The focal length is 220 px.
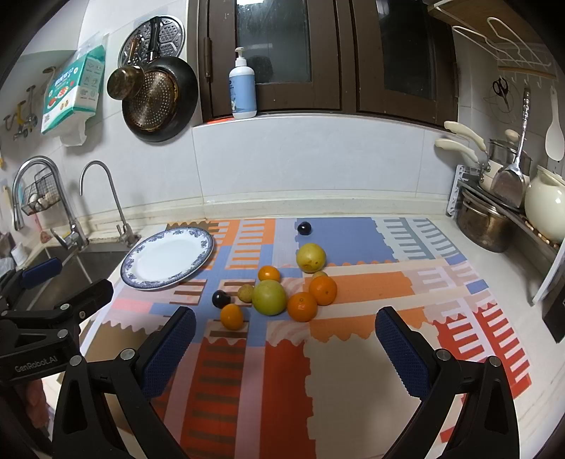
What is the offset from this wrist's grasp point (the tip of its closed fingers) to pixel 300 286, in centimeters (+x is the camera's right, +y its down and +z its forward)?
(2.3, 3.2, 21.3)

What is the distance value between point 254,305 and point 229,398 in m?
0.13

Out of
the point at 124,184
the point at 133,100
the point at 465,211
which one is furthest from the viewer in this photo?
the point at 124,184

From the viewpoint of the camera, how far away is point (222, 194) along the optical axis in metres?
0.54

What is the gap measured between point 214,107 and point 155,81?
18.3 cm

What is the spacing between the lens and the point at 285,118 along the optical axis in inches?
17.17

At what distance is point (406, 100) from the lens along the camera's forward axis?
440 mm

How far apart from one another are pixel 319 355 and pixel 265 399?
0.282 feet

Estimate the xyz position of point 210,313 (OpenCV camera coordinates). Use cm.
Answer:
(-11.2, 10.4, 30.0)

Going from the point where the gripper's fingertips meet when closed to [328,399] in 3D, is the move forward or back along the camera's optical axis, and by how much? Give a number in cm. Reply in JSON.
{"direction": "forward", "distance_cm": 5.9}

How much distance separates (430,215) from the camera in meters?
0.54

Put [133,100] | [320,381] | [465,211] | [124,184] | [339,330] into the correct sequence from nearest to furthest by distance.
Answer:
[320,381] < [339,330] < [133,100] < [465,211] < [124,184]

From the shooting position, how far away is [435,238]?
433 millimetres

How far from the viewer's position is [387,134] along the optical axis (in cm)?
44.7

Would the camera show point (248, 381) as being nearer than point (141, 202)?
Yes

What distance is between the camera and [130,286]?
342mm

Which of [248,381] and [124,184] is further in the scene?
[124,184]

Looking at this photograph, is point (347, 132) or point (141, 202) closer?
point (347, 132)

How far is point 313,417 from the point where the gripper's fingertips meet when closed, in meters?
0.15

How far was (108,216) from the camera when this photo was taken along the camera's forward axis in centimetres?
55.5

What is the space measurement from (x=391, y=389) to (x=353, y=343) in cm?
8.2

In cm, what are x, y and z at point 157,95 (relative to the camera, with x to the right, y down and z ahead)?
(-29.2, -33.6, 34.5)

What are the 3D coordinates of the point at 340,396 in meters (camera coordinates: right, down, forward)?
(0.059, 0.168, 0.190)

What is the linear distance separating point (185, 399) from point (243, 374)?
0.08 m

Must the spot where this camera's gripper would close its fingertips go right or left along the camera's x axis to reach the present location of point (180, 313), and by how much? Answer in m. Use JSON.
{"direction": "left", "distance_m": 0.052}

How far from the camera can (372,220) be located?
0.51m

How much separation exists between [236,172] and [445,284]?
1.708 ft
